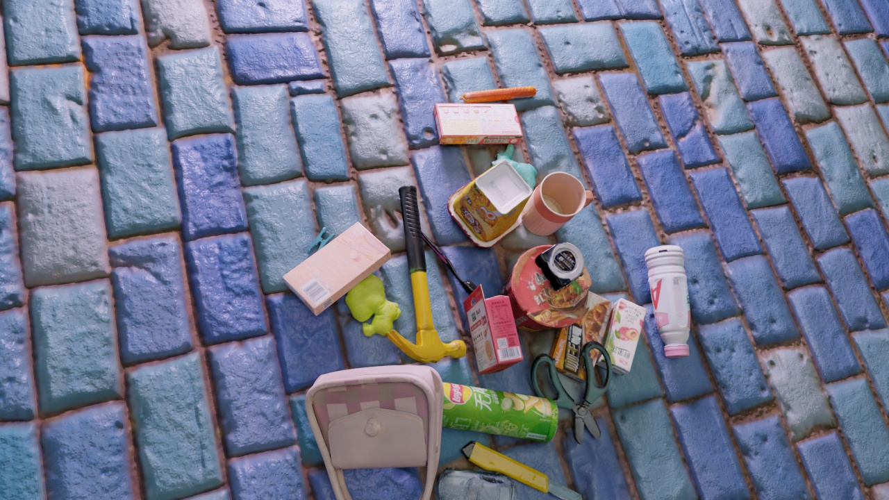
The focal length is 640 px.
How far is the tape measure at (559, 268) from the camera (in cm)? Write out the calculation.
Edges: (545, 275), (580, 251)
Physical span parallel to the image plane ≈ 6.8 cm
Apparent span = √((580 − 545)² + (275 − 251)²) = 42 px
Distance from the camera = focal length × physical span ÷ apparent span = 640 × 6.8 ÷ 42 = 103.6 cm
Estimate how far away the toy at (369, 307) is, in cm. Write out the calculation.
Edges: (357, 284), (389, 332)
Physical span parallel to the image plane ≈ 9.2 cm
Apparent span = √((389 − 357)² + (332 − 284)²) = 58 px
Distance from the camera = focal length × physical span ÷ apparent span = 640 × 9.2 ÷ 58 = 101.5 cm
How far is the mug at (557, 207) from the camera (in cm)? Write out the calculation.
Edges: (527, 230), (578, 179)
Physical span parallel to the image plane ≈ 12.7 cm
Apparent span = √((578 − 527)² + (230 − 179)²) = 72 px
Distance from the camera = focal length × physical span ÷ apparent span = 640 × 12.7 ÷ 72 = 112.9 cm
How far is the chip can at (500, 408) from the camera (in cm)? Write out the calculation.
Edges: (443, 403), (558, 421)
Physical span parallel to the image plane ≈ 18.1 cm
Apparent span = √((558 − 443)² + (421 − 403)²) = 116 px
Distance from the camera = focal length × physical span ÷ apparent span = 640 × 18.1 ÷ 116 = 99.9 cm
